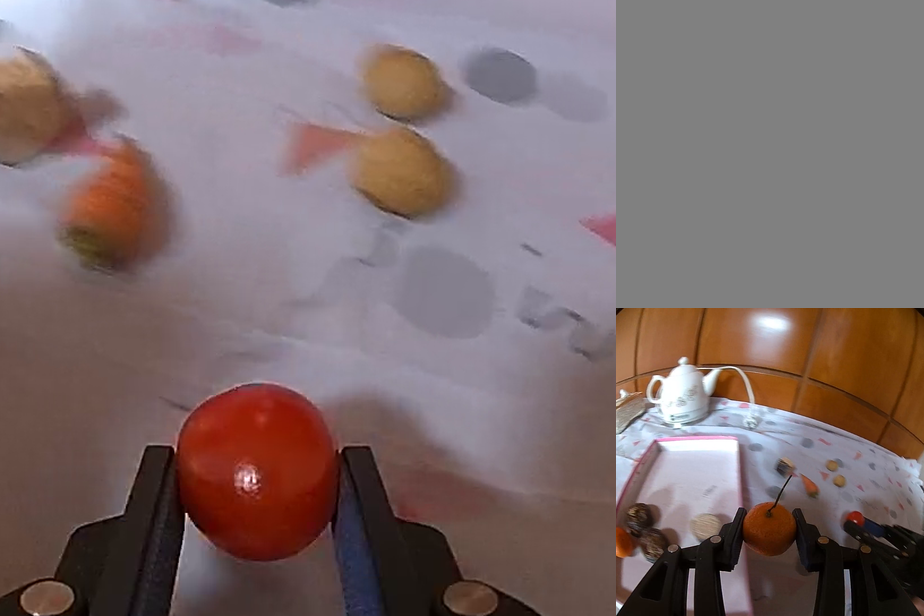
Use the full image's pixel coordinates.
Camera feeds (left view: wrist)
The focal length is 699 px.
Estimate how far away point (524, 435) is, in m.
0.153
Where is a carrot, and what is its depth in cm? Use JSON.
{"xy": [111, 195], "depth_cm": 18.4}
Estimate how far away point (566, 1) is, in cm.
24.7
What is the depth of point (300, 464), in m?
0.109
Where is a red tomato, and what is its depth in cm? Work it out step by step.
Location: (259, 468)
Opposite edges: (257, 384), (257, 562)
Size in pixels = 562 − 384 = 178 px
Real size ≈ 3.0 cm
Distance from the camera = focal length × real size / size in pixels = 699 × 3.0 / 178 = 11.8 cm
